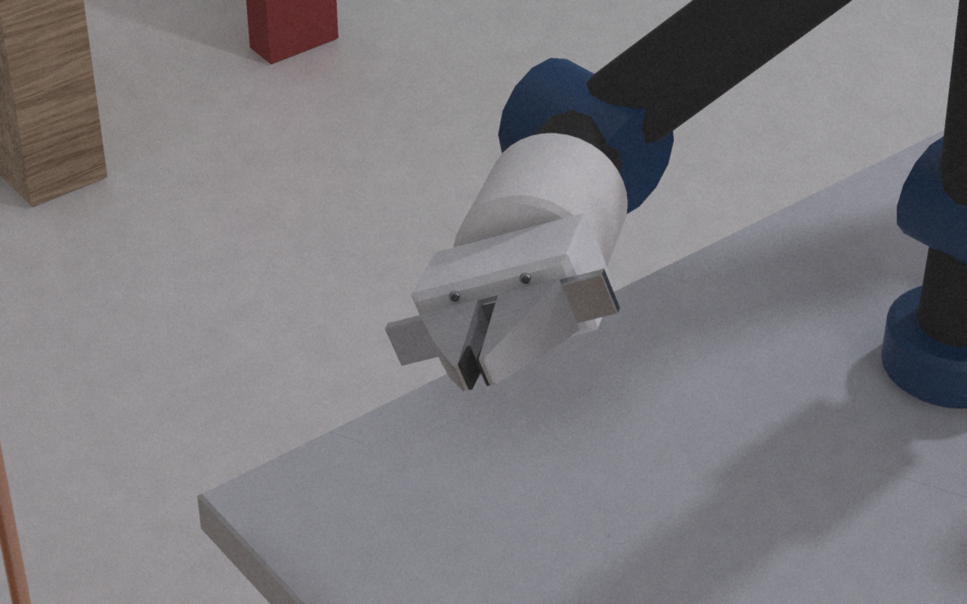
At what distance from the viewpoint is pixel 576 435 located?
1.191 metres

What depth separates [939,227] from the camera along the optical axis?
1151 mm

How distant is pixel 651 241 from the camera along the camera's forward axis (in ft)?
8.918

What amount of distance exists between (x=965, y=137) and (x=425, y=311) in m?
0.342

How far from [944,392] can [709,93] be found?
10.21 inches

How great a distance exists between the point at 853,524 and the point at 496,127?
1.828m

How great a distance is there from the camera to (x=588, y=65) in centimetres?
304.3

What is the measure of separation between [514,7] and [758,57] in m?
2.148

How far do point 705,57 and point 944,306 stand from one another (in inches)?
9.54

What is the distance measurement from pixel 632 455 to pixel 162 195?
1.707m

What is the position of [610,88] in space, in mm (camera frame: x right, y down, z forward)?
(63, -107, 1058)

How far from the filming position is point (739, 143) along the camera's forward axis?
2891 mm

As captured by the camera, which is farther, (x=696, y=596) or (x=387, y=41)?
(x=387, y=41)

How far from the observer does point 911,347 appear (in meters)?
1.199

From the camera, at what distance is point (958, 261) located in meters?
1.163

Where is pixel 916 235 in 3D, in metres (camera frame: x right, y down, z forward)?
(0.239, -0.037, 1.171)

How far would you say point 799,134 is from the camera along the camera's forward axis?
290.9 cm

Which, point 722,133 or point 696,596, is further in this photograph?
point 722,133

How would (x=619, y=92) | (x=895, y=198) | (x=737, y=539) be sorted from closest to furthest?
(x=619, y=92) → (x=737, y=539) → (x=895, y=198)

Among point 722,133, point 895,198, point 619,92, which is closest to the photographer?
point 619,92

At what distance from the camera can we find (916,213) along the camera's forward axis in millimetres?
1159

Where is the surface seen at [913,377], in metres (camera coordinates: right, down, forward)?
(0.244, 0.043, 1.204)
